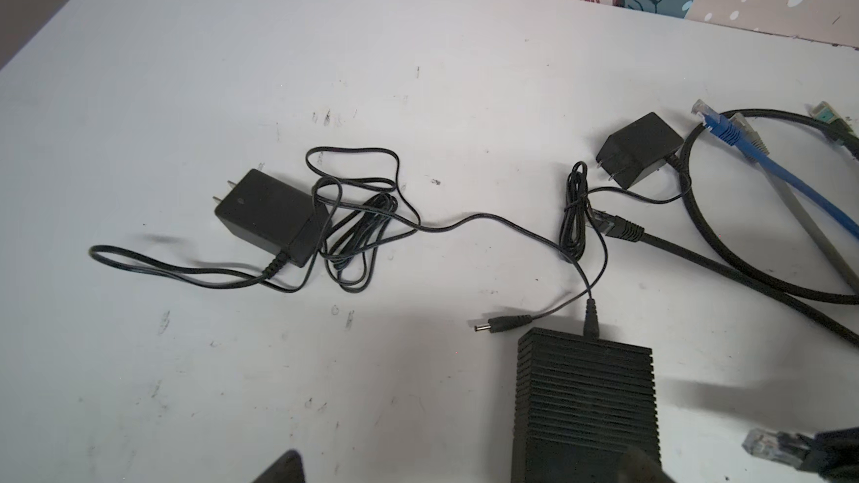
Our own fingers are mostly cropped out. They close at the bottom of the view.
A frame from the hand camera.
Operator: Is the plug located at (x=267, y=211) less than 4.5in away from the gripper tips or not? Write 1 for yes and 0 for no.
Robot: 0
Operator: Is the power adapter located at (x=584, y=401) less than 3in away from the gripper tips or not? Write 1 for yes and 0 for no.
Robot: 0
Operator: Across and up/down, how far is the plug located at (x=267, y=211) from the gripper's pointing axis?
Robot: left by 4.2in and up by 1.3in
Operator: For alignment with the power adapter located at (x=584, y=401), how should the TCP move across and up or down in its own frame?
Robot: right by 2.5in and down by 1.5in
